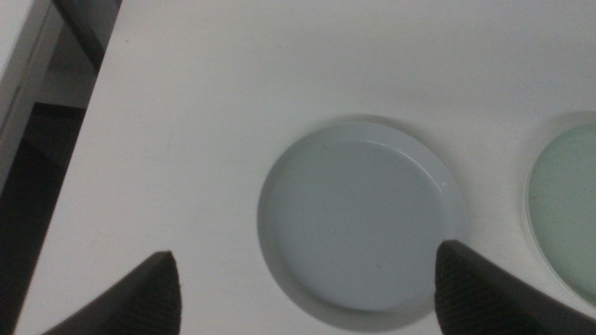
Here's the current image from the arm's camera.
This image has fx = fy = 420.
- How far apart, point to point, are the grey-blue bowl seen at 358,219 and the surface at 565,113? Use a full sentence.
- The surface at 565,113 lies at a distance from the grey-blue bowl seen at 358,219 of about 0.242m.
- What distance separates the surface at 13,35 from the surface at 22,117? Use a full sentence.
- The distance from the surface at 13,35 to the surface at 22,117 is 0.081m.
- Nearer to camera: the surface at 348,33, or the surface at 348,321? Use a full sentence.
- The surface at 348,33 and the surface at 348,321 differ in depth, and the closer of them is the surface at 348,321.
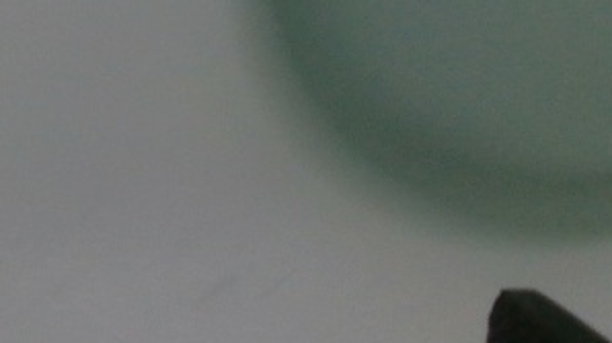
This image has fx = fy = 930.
- How far apart, point to point, are the surface at 222,89 and the surface at 401,27? Use a full sentence.
- The surface at 401,27 lies at a distance from the surface at 222,89 of about 0.059m.
- What distance separates the surface at 292,35 from the surface at 138,265? Use a full sentence.
- The distance from the surface at 292,35 to the surface at 138,265 is 0.087m.
